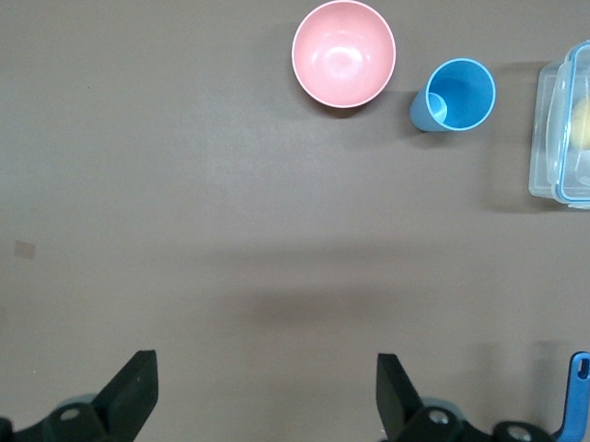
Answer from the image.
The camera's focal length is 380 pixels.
Check: point (x=355, y=356) nearer than 100 centimeters to camera? Return a boolean.
true
How much distance separates the camera from point (x=40, y=345)?
57.4 centimeters
Give me the depth of point (x=158, y=308).
57.1 centimeters
From where this photo was taken, how far away is point (x=192, y=395)?
58.6 centimeters
How far is point (x=22, y=35) from me, looking through this camera?
53.0 centimeters
